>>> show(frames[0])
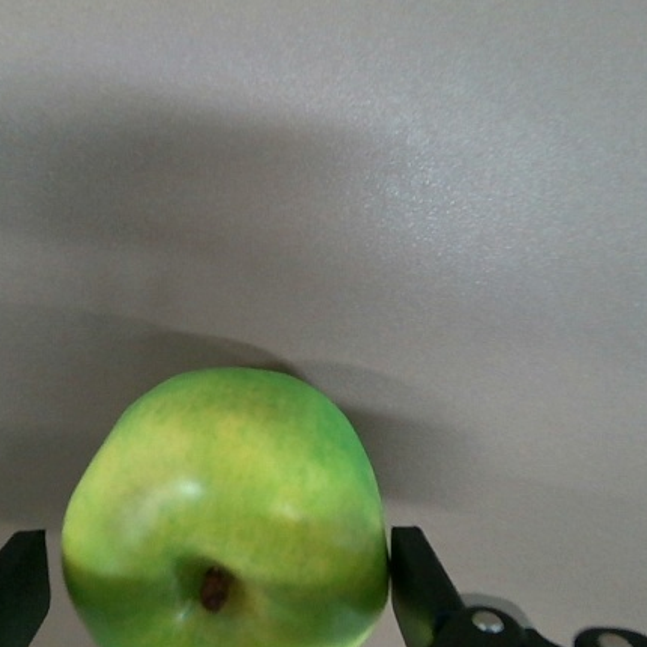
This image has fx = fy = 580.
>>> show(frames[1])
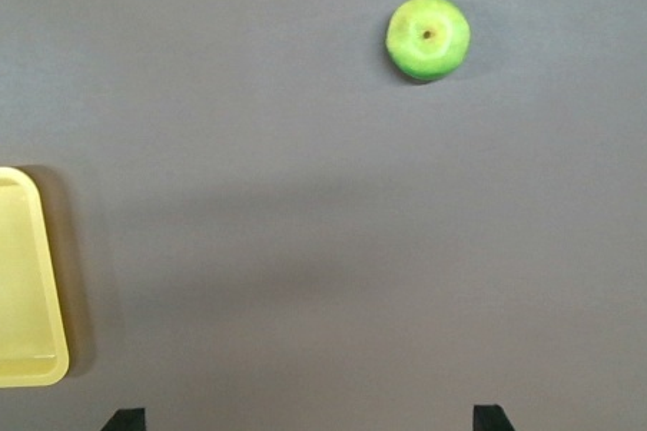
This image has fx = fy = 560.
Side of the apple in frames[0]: left.
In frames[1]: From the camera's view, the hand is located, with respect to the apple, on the left.
